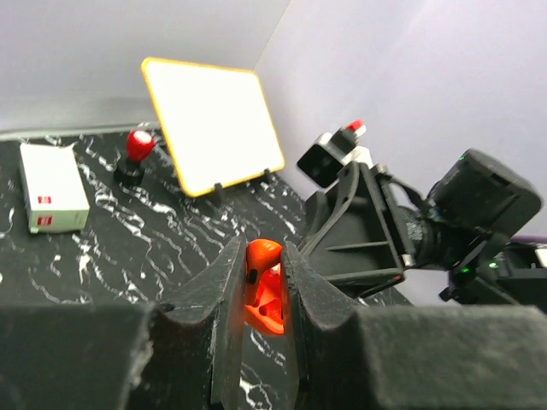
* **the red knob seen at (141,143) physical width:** 36 millimetres
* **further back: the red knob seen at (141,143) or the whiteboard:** The whiteboard
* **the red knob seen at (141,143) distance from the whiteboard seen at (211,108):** 165 millimetres
